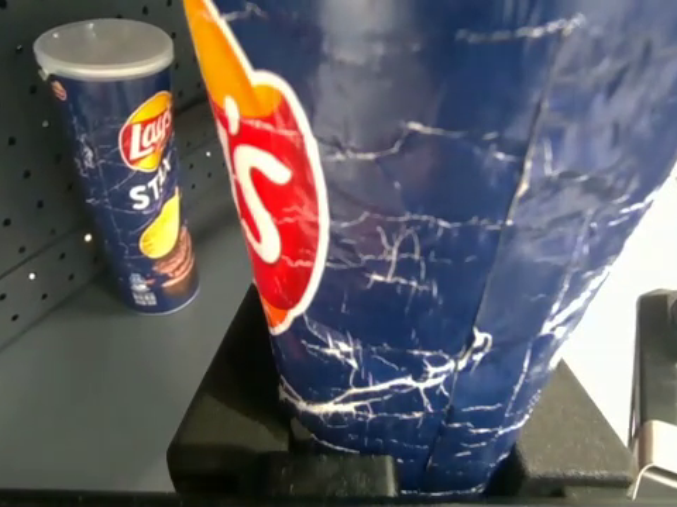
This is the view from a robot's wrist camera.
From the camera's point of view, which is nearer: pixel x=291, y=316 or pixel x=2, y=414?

Pixel x=291, y=316.

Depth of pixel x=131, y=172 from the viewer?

Roughly 27.4 centimeters.

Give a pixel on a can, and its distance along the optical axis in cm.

x=130, y=169, 27.2 centimeters

